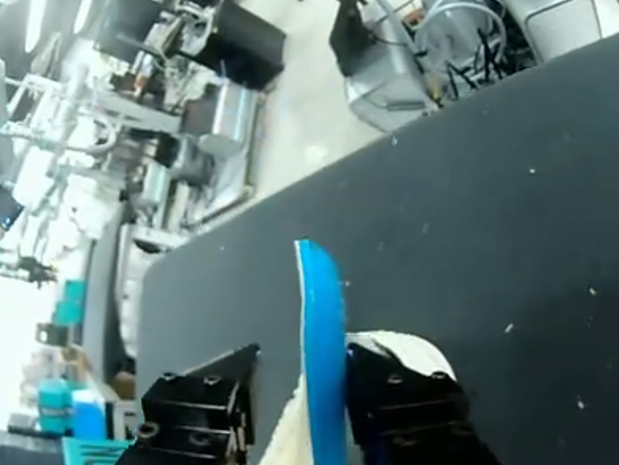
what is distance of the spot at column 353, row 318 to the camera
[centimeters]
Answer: around 21.2 centimeters
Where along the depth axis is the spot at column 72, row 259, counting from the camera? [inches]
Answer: around 146.2 inches
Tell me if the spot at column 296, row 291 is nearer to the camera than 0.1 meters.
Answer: no
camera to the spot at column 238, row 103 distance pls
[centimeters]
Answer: around 188.3 centimeters
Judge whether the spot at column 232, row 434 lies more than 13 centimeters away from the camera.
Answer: no
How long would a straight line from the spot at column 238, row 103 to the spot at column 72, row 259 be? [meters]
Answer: around 3.521 meters
